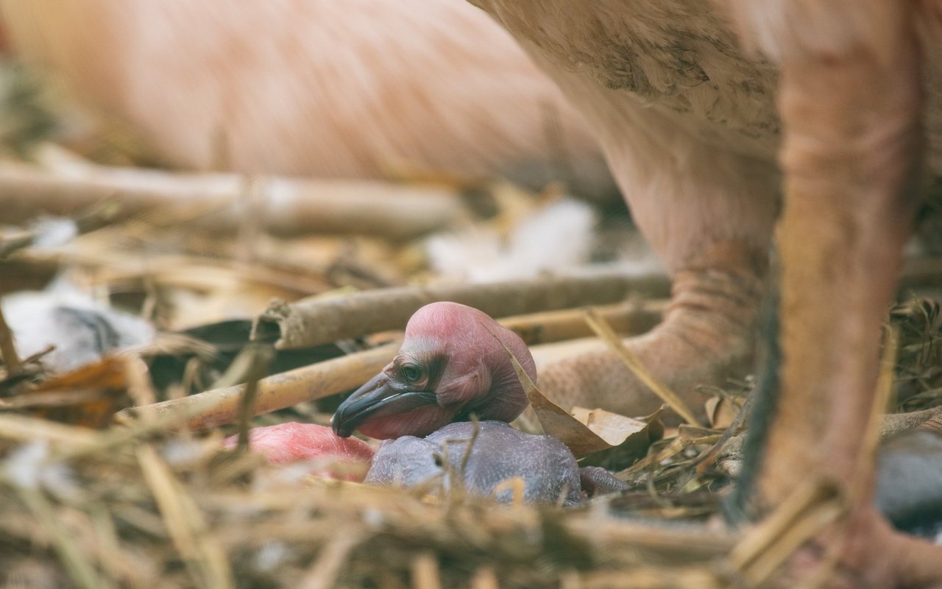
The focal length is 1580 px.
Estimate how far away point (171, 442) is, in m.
0.41
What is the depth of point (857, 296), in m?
0.40
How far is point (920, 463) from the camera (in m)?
0.43
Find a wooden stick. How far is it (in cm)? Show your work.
Pixel: (366, 369)
Opposite edges: (121, 418), (663, 302)
Span in the image = √((663 - 121)² + (418 - 302)²) = 554 px
Real span ≈ 19.0 cm
Distance = focal length × real span / span in the image = 1580 × 19.0 / 554 = 54.2 cm
